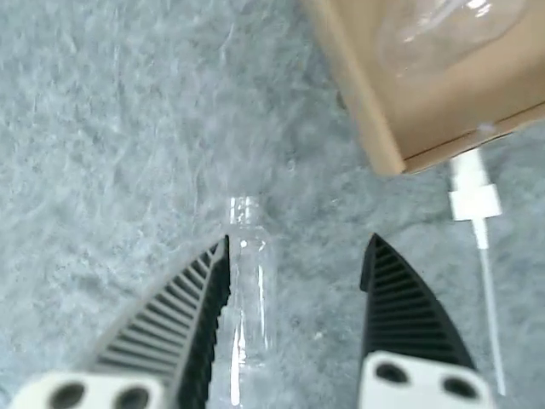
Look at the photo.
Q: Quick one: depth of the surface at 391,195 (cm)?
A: About 22.3 centimeters.
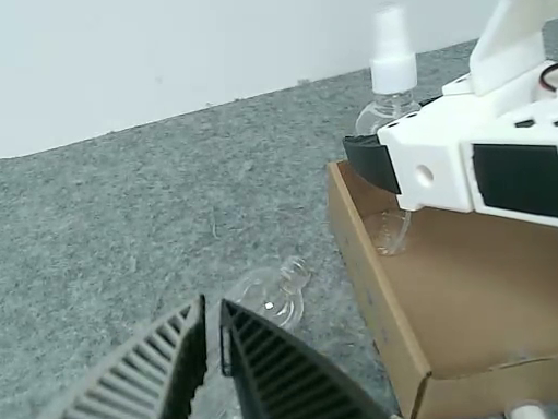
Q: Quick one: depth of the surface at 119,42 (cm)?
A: About 52.1 centimeters.
